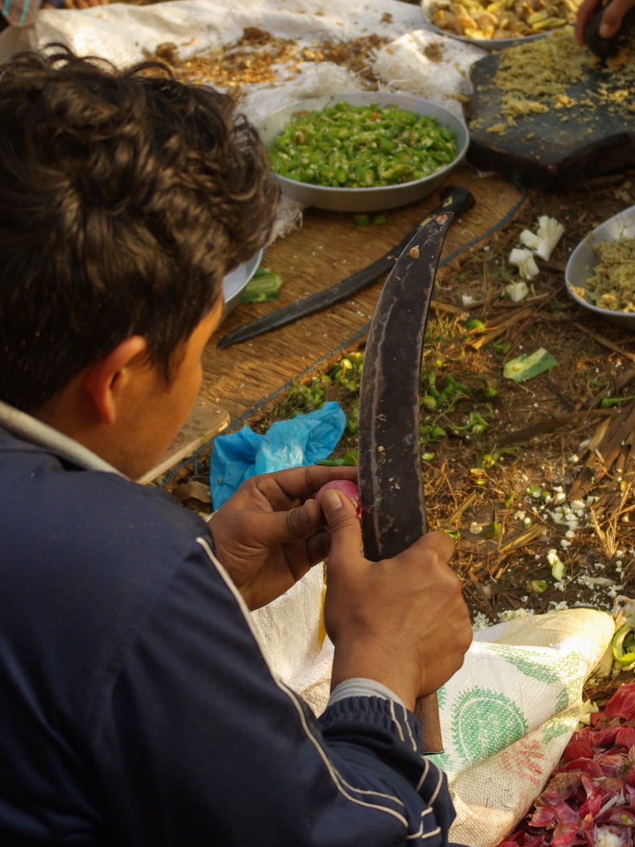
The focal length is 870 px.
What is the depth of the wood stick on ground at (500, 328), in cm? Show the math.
Endpoints: (471, 347), (532, 307)
Physical size ~ 29.8 cm
Size in the image = sqrt((532 - 471)**2 + (347 - 307)**2) = 73 px
Distance = focal length * physical size / size in the image = 870 * 29.8 / 73 = 355.2 cm
